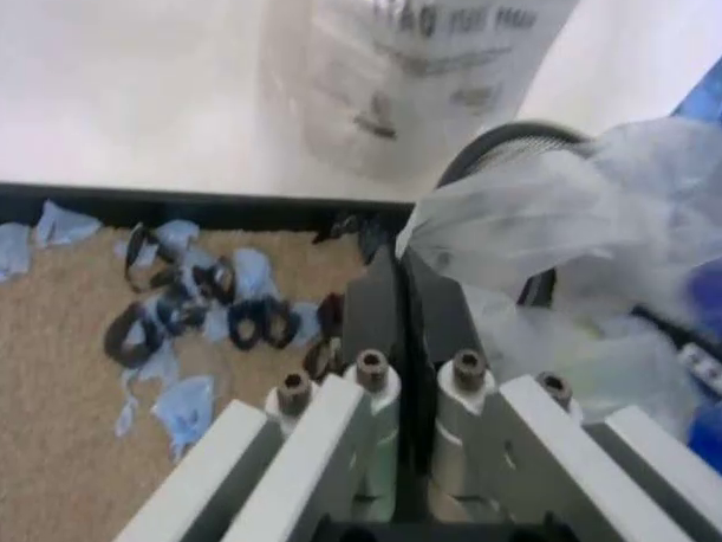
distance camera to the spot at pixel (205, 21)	352 mm
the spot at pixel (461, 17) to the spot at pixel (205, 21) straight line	231 mm
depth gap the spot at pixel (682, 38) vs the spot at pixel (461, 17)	210 mm
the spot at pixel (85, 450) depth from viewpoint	381 mm
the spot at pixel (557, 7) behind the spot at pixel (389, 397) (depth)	316 mm
